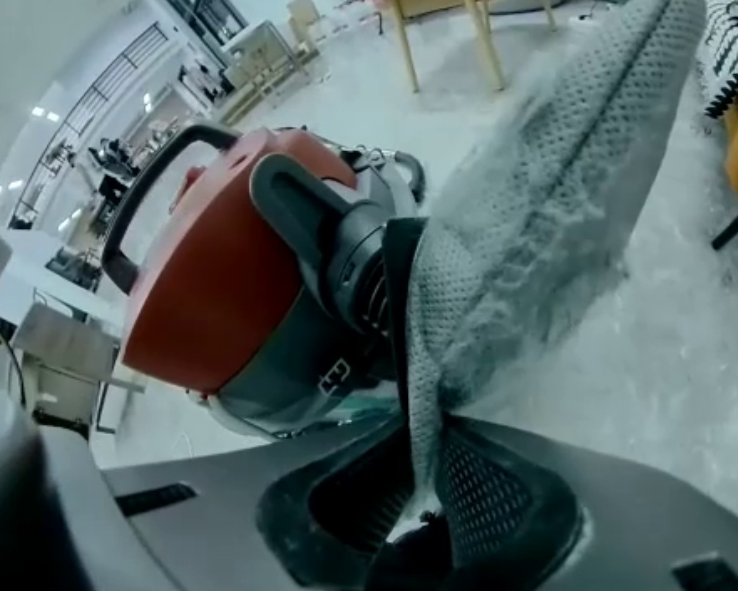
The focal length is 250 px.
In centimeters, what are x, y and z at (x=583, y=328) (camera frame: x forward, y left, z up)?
(33.8, -36.5, -5.9)

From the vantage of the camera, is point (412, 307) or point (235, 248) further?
point (235, 248)

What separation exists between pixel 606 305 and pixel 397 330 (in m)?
0.461

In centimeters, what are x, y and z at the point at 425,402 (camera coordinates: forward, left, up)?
(9.4, -2.1, -4.3)

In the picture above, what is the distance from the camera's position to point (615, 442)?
24.6 cm

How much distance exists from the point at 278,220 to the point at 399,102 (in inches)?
48.04

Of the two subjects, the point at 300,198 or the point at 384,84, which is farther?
the point at 384,84

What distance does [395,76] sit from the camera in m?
1.181

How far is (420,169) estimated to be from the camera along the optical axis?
66.3cm

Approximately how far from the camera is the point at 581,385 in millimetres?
310

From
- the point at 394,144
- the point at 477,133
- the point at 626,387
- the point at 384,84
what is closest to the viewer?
the point at 626,387

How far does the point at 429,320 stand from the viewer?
96 millimetres

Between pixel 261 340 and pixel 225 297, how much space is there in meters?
0.031

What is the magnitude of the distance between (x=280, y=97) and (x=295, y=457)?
11.328 ft

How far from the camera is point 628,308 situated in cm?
30.1

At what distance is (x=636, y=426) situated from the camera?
0.234 meters

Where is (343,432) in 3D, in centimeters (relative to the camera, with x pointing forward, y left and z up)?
(8.6, 1.0, -4.9)

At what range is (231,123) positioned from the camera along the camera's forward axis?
3147mm

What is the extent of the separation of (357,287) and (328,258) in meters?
0.023

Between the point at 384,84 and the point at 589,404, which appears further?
the point at 384,84

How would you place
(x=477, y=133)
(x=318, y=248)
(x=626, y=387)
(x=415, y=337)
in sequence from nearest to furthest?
(x=415, y=337)
(x=318, y=248)
(x=626, y=387)
(x=477, y=133)

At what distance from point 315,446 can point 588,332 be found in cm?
46.6

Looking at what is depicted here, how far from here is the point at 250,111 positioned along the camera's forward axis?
123.22 inches
